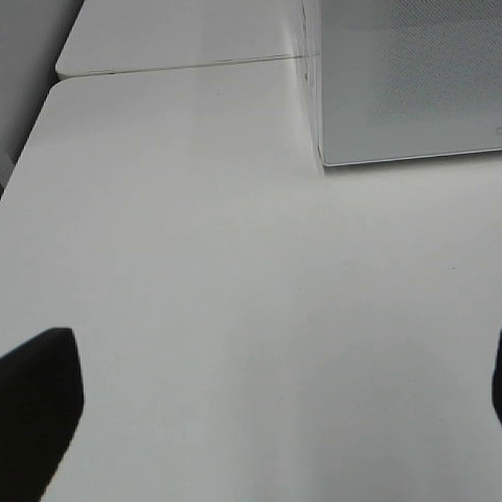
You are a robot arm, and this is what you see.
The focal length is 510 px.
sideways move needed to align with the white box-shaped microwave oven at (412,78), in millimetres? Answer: 110mm to the right
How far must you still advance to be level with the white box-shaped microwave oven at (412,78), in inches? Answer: 13.9in
